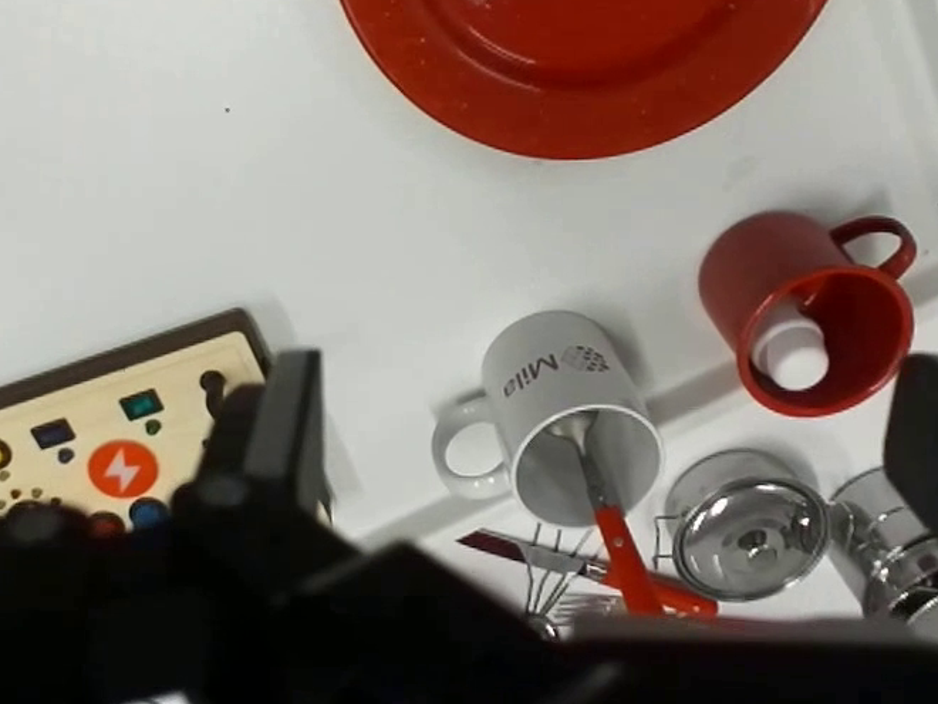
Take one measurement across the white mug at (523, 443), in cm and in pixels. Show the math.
True size: about 11.9 cm
Edges: (448, 487), (632, 382)
Size in the image = sqrt((632 - 448)^2 + (487 - 382)^2) = 212 px
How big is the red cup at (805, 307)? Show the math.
True size: about 10.8 cm
Edges: (801, 416), (809, 218)
Size in the image = sqrt((809 - 801)^2 + (416 - 218)^2) = 198 px
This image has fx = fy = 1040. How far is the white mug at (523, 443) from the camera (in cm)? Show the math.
Depth = focal length * true size / size in the image = 1040 * 11.9 / 212 = 58.4 cm
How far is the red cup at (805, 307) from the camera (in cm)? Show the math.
Depth = focal length * true size / size in the image = 1040 * 10.8 / 198 = 56.7 cm
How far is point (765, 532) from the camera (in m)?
0.64
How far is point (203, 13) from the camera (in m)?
0.53
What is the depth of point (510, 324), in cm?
61.5
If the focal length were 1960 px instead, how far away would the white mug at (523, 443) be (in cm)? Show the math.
Depth = focal length * true size / size in the image = 1960 * 11.9 / 212 = 110.0 cm
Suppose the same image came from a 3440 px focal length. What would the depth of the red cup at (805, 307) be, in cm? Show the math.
Depth = focal length * true size / size in the image = 3440 * 10.8 / 198 = 187.6 cm
